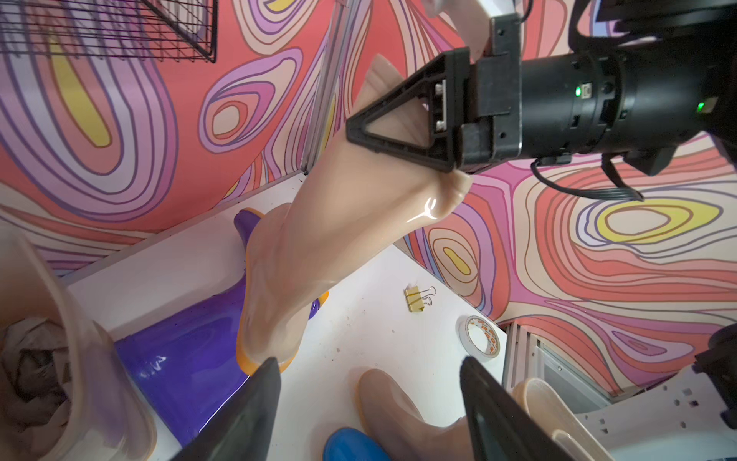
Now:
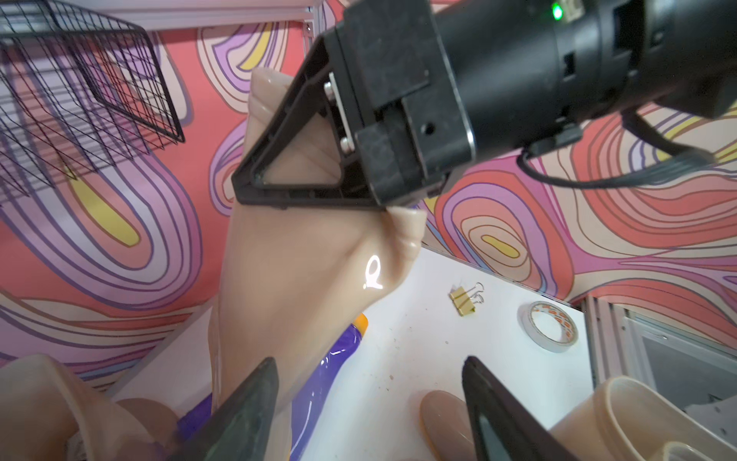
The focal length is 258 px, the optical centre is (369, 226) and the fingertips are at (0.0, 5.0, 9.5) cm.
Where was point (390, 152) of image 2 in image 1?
[478, 140]
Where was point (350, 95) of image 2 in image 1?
[452, 97]
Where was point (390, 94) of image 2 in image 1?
[489, 112]
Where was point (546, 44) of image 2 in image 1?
[567, 107]
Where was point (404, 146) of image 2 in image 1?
[486, 139]
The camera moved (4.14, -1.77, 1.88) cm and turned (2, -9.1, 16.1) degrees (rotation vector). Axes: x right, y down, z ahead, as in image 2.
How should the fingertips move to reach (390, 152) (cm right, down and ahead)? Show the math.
In image 1: (478, 140)
Lens distortion: small
Corrected for the turn = (478, 140) rotated by (-2, 9.1, -16.1) degrees = (498, 109)
Shift in x = 498 - 390 = 108 px
Pixels from centre = 498 - 369 = 129 px
Depth = (focal length × move right - pixels from centre × move ahead) / shift = (258 × 4.14 - 129 × 1.88) / 108 = (1068.12 - 242.52) / 108 = 825.6 / 108 = 7.6 cm
Right of the camera = (x - centre x) × depth / focal length = (390 - 369) × 7.6 / 258 = 0.6 cm
Down from the camera = (y - centre y) × depth / focal length = (152 - 226) × 7.6 / 258 = -2.2 cm
Offset = (right, down, depth) - fingertips = (0.6, -2.2, 7.6) - (0.0, 5.0, 9.5) = (0.6, -7.2, -1.9) cm
Would closing now pinch that exact spot? no
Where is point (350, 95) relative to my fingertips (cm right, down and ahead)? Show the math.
In image 1: (452, 97)
Lens distortion: small
Corrected for the turn = (452, 97) rotated by (-2, 9.1, -16.1) degrees = (457, 77)
Shift in x = 457 - 350 = 107 px
Pixels from centre = 457 - 369 = 88 px
Depth = (focal length × move right - pixels from centre × move ahead) / shift = (258 × 4.14 - 88 × 1.88) / 107 = (1068.12 - 165.44) / 107 = 902.68 / 107 = 8.4 cm
Right of the camera ≈ -0.6 cm
Down from the camera ≈ -4.0 cm
Offset = (right, down, depth) - fingertips = (-0.6, -4.0, 8.4) - (0.0, 5.0, 9.5) = (-0.6, -9.0, -1.1) cm
Would closing now pinch that exact spot? no
